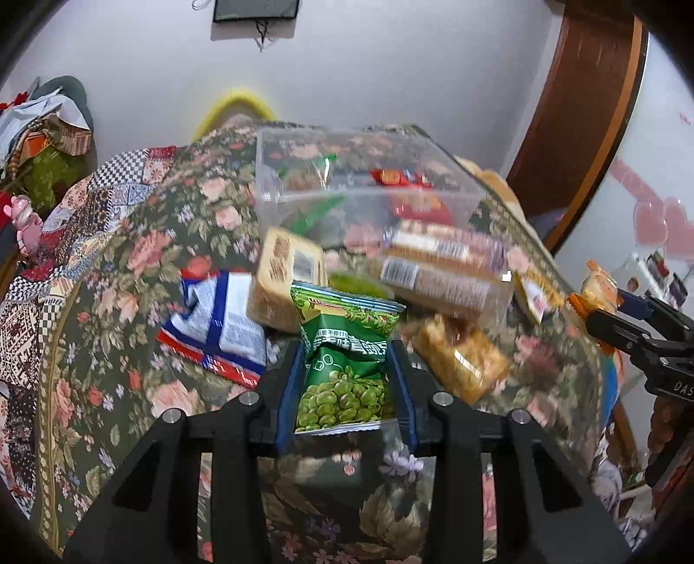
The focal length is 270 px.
Camera-to-pixel x=360, y=60 range? Roughly 106.8 cm.
What is the distance between the camera and pixel x=496, y=457? It's roughly 5.7 cm from the lens.
So how far away from us is pixel x=473, y=136 in this picture? Close to 164.0 cm.
I want to know how far pixel x=415, y=273 is from the camera. Pixel x=415, y=273 sits about 20.6 cm away.
distance camera pixel x=296, y=160 I'd estimate 34.2 cm.
Which object, pixel x=164, y=454 or pixel x=280, y=336, has more distance to the camera? I think pixel x=280, y=336.
Please estimate how far pixel x=415, y=273 lies from pixel x=296, y=160. I'd say 24.6 cm.
